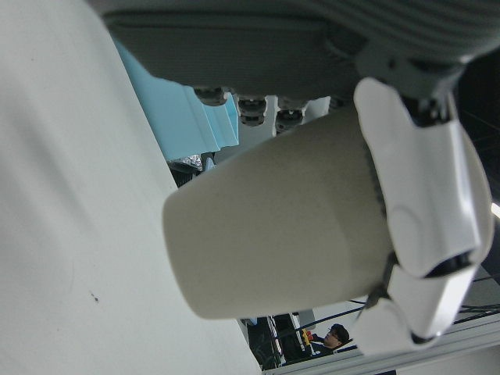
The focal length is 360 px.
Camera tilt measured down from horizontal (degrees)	6 deg
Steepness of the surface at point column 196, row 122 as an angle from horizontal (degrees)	84 deg
